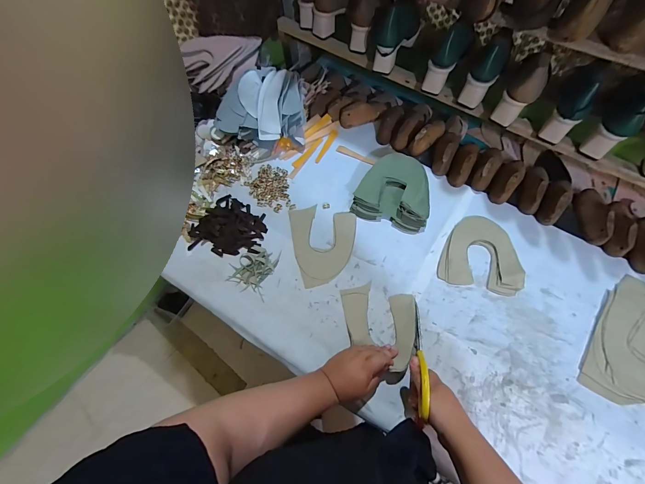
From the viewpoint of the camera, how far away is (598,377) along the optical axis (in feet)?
1.775

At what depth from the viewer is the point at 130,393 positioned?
132.1cm

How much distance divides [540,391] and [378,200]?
0.479 m

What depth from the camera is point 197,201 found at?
0.727 metres

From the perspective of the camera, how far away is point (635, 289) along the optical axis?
1.986ft

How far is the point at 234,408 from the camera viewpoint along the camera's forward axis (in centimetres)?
38.0

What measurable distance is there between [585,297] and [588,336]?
0.256 feet

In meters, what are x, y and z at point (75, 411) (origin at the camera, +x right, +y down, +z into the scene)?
(-1.055, 0.724, 1.261)

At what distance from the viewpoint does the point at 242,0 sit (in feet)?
3.051

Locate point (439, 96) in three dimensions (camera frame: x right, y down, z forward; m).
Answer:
(0.285, -0.353, 0.719)

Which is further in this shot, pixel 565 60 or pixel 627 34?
pixel 565 60

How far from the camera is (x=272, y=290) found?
25.07 inches

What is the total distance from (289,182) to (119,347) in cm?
122.8

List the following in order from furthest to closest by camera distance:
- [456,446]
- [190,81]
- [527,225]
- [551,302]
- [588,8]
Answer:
[190,81] → [527,225] → [551,302] → [588,8] → [456,446]

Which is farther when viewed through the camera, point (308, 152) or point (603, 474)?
point (308, 152)

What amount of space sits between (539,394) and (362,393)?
328 mm

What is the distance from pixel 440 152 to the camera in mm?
730

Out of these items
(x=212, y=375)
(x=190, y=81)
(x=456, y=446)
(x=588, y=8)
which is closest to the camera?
(x=456, y=446)

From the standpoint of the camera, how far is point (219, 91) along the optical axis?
79.9 cm

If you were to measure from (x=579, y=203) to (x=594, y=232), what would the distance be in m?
0.081

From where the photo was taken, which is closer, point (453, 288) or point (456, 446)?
point (456, 446)

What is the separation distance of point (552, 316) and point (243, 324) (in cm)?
62.7

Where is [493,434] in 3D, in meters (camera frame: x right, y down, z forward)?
(0.297, 0.335, 0.515)
